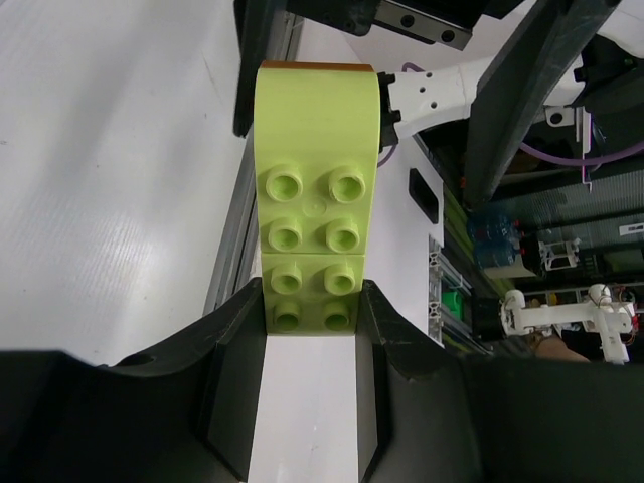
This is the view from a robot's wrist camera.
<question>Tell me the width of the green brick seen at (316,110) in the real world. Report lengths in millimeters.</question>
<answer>32 mm.</answer>
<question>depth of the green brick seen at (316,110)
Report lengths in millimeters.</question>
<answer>100 mm.</answer>
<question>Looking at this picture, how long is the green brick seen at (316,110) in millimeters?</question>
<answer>84 mm.</answer>
